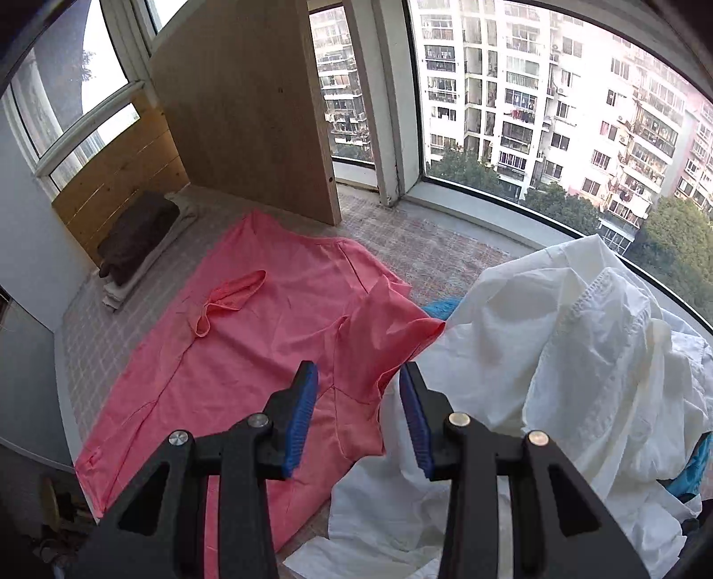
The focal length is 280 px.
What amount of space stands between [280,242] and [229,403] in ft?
0.780

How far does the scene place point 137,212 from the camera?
0.441 m

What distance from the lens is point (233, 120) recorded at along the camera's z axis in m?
0.351

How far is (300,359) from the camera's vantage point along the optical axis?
0.911 feet

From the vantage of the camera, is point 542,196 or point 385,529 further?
point 542,196

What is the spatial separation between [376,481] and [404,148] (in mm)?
383

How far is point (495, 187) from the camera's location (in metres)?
0.334

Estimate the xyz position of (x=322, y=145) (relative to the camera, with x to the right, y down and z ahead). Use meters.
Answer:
(-0.043, -0.189, 0.302)

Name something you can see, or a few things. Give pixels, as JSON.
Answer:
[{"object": "bay window", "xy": [513, 134]}]

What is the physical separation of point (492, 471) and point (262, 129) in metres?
0.441

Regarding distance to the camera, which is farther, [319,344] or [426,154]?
[426,154]

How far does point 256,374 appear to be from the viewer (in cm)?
28.3

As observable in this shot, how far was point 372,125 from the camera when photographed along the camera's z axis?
1.003ft

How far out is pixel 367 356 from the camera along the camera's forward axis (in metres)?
0.246

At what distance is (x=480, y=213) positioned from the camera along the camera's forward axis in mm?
340

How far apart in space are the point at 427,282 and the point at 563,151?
9.73 inches

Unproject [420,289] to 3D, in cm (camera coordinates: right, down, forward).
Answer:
(7.2, -0.9, 31.2)
